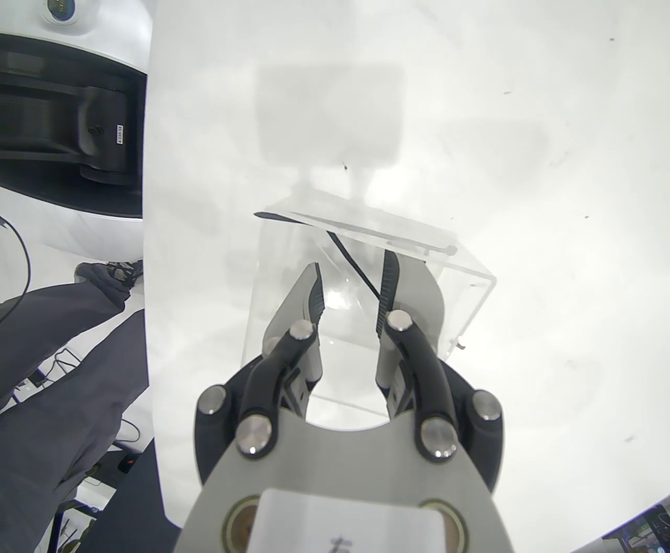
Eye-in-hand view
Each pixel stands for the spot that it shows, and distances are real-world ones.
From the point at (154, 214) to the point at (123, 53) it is 19 inches.
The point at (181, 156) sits 5 inches from the camera.
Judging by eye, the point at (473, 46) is 4 inches from the camera.
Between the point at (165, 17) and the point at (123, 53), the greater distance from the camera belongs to the point at (123, 53).
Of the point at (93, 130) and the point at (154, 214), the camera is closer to the point at (154, 214).
